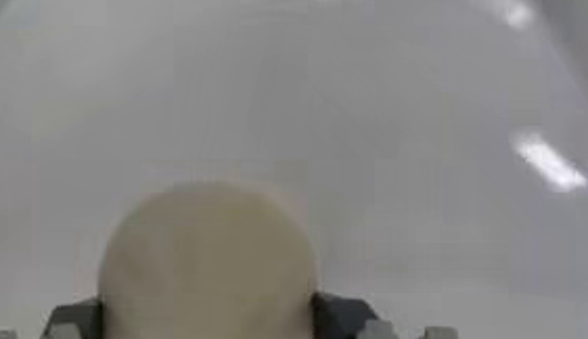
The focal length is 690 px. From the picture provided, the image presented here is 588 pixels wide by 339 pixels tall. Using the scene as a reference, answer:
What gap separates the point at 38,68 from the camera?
280mm

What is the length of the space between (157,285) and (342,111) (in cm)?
14.1

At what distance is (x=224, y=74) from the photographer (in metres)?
0.311

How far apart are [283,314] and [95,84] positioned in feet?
0.447

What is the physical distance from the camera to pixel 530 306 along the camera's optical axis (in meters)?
0.354

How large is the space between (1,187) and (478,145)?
0.221m

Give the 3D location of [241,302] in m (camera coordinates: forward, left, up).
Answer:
(0.223, 0.017, -0.043)

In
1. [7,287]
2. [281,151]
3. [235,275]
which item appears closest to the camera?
[235,275]

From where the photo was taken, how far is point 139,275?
219 millimetres

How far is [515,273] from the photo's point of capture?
1.152 feet

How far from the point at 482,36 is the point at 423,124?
0.048 m

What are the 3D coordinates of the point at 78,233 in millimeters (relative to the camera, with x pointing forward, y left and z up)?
(298, 97, -29)

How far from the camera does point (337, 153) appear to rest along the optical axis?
1.076 feet

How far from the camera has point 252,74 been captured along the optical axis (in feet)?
1.032

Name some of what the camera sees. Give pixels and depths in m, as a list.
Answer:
- bun [206, 281]: 0.222 m

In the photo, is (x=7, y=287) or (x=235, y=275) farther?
(x=7, y=287)

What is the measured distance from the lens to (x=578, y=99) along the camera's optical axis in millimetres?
345

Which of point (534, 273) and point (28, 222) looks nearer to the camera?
point (28, 222)
